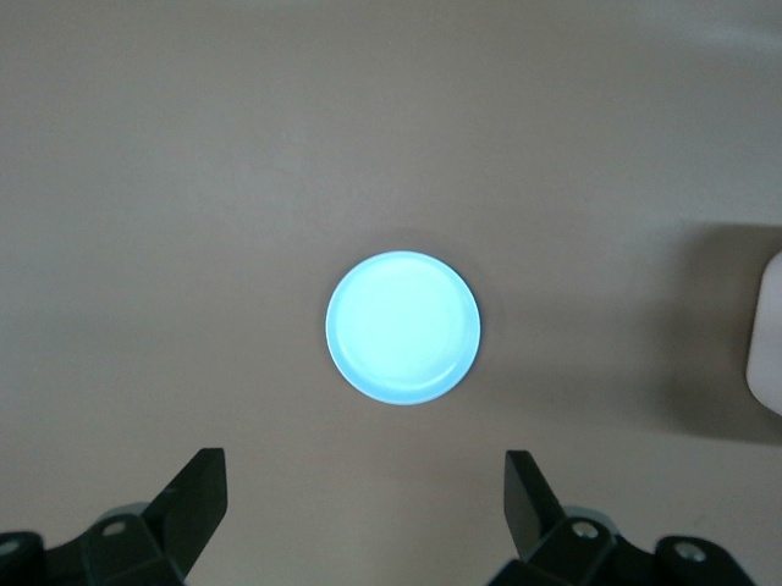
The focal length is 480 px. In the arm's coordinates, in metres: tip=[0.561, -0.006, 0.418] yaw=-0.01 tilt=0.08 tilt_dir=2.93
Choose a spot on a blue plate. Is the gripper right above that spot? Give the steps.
Blue plate: pixel (403, 320)
Going straight down, the gripper lands at: (413, 324)
Offset right in the picture ≈ -0.012 m
Offset up in the picture ≈ 0.005 m
Picture right, in the arm's axes = (cos(yaw), sin(yaw)) = (cos(-0.01), sin(-0.01)) = (1.000, -0.010)
Picture up, in the arm's axes = (-sin(yaw), cos(yaw)) = (0.010, 1.000)
Move = offset right × picture right + offset up × picture up = -0.012 × (1.000, -0.010) + 0.005 × (0.010, 1.000) = (-0.012, 0.005) m
Goal = tip + move = (0.561, -0.006) + (-0.012, 0.005) = (0.549, -0.001) m
Distance to move = √((-0.012)² + 0.005²) = 0.013 m
Lined up (within 0.02 m)? 0.013 < 0.02, so yes
